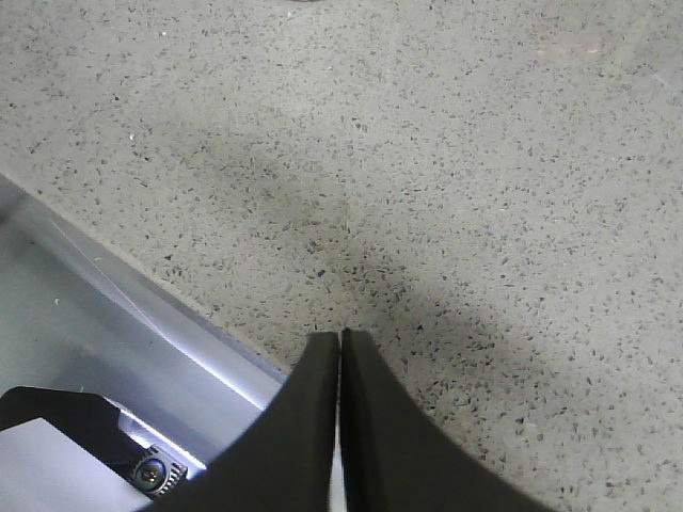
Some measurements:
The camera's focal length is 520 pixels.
Q: How far back from the lens is the spot at [471, 158]?
A: about 25.5 cm
Q: For the log: distance between the spot at [202, 232] and the spot at [365, 67]?
A: about 12.3 cm
Q: Find the depth of the spot at [539, 323].
A: about 22.0 cm
Q: What's the range from the camera to the spot at [202, 232]?
A: about 22.9 cm
Q: camera to the spot at [426, 392] distance pls
A: about 20.6 cm
Q: Less than 10 cm from the camera: is that where the spot at [254, 453] is? Reply YES or NO.
A: YES
